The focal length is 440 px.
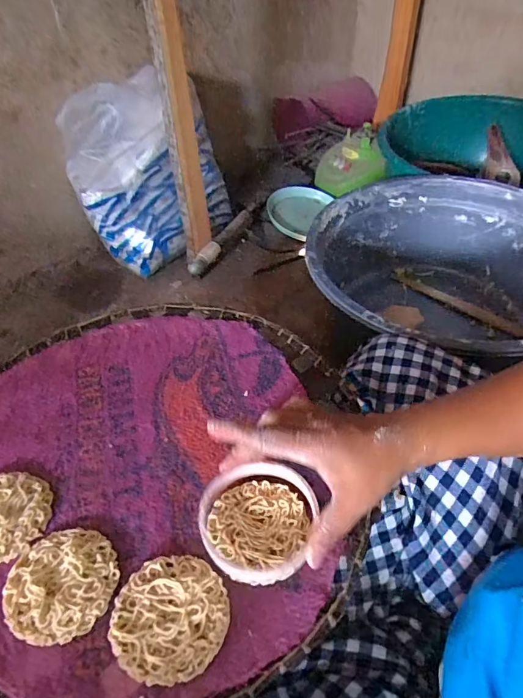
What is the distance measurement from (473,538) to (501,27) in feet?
3.12

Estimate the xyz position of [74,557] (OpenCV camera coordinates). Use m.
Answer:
(-0.138, 0.153, 0.325)

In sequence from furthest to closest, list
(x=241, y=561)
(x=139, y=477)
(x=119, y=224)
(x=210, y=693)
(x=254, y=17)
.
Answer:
1. (x=254, y=17)
2. (x=119, y=224)
3. (x=139, y=477)
4. (x=241, y=561)
5. (x=210, y=693)

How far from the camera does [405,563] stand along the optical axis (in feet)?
1.33

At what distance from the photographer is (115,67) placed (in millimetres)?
805

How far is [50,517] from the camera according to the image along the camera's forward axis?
355 mm

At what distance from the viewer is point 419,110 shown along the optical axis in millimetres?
1016

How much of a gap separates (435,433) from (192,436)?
20.8cm

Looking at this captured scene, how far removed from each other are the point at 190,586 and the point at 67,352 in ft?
0.92

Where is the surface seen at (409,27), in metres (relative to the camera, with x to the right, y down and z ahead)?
(0.357, -0.776, 1.067)

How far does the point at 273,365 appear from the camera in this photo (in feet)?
1.48

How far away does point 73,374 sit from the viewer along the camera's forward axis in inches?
17.92

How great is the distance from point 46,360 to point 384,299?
0.55m

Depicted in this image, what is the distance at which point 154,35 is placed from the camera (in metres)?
0.61

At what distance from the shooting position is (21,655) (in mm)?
289

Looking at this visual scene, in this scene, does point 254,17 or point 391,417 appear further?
point 254,17

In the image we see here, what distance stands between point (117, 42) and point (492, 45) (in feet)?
2.40

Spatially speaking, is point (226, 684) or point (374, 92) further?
point (374, 92)

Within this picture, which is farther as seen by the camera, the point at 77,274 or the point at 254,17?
the point at 254,17

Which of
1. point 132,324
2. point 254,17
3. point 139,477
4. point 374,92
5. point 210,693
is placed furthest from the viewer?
point 374,92

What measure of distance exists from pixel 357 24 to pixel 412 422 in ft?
3.81

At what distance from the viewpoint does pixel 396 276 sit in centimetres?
84.5

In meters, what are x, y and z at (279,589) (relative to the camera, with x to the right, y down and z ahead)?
(0.013, 0.169, 0.310)
